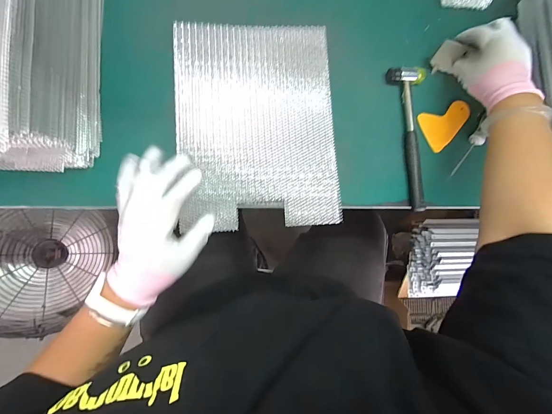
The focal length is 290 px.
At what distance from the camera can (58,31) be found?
1.190 feet

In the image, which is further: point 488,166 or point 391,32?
point 391,32

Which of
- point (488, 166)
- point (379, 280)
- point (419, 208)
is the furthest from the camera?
point (379, 280)

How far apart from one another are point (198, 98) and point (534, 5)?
0.566 meters

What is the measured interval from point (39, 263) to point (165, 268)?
715 mm

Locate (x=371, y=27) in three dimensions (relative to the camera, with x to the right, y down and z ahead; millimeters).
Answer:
(180, -338, 544)

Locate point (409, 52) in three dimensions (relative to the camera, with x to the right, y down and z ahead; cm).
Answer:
(24.4, -28.3, 52.7)

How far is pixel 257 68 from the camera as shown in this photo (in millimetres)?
470

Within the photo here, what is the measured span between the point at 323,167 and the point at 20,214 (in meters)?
0.810

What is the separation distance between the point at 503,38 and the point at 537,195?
0.243 meters

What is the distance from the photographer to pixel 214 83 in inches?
18.14

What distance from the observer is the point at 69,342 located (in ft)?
1.050

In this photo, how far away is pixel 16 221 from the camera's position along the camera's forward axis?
75.5cm

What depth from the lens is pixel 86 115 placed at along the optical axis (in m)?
0.413

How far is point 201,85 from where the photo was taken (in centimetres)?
45.7

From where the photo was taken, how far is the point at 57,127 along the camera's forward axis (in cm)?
35.6

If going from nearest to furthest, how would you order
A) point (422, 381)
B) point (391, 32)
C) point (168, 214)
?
point (422, 381)
point (168, 214)
point (391, 32)

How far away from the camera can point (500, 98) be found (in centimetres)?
40.1

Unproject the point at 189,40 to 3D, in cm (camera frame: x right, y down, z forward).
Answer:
(-13.8, -26.5, 45.9)

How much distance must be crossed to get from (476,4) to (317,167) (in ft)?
1.390

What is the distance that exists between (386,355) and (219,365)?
0.148 meters

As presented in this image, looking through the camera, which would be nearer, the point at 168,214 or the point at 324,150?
the point at 168,214

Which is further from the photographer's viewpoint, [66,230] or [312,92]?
[66,230]
